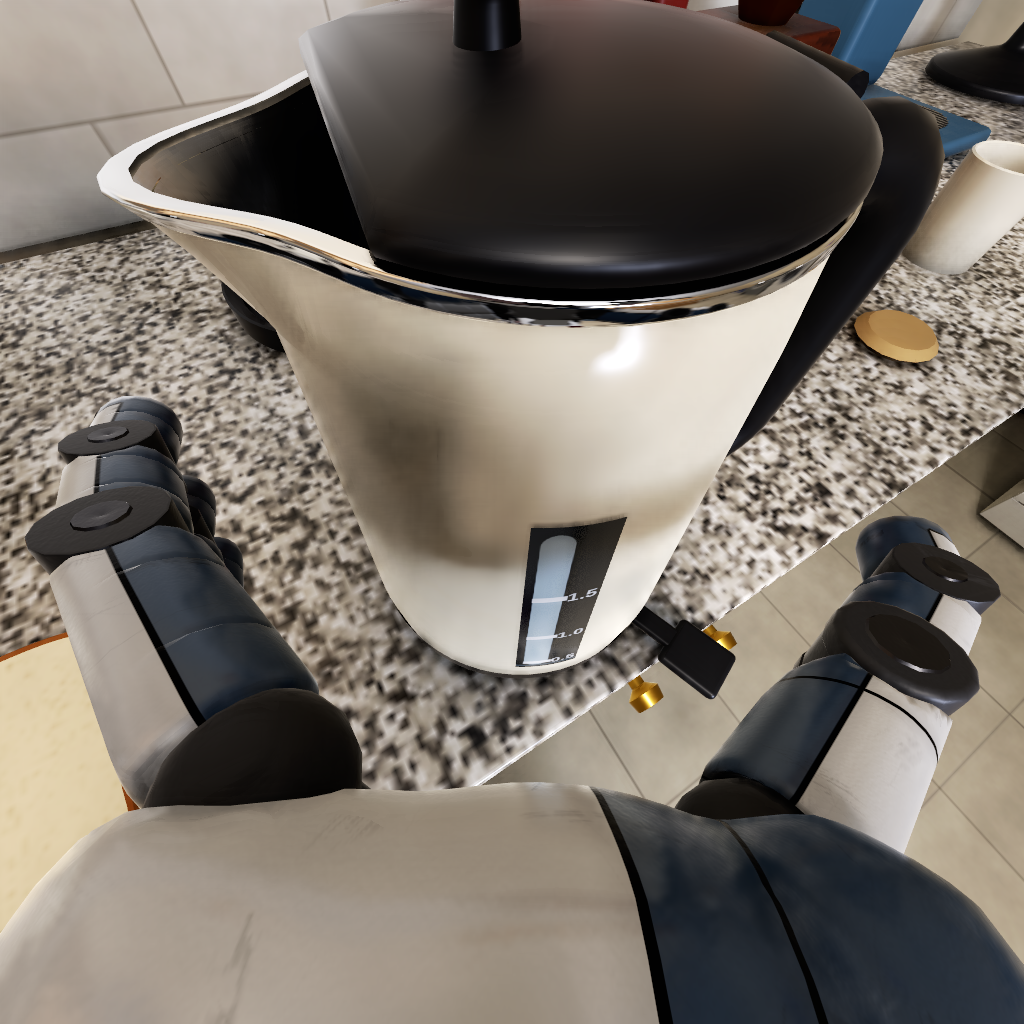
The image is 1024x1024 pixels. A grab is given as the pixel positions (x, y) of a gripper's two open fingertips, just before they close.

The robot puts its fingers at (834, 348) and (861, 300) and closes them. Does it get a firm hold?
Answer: No

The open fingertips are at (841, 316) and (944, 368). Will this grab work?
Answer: Yes

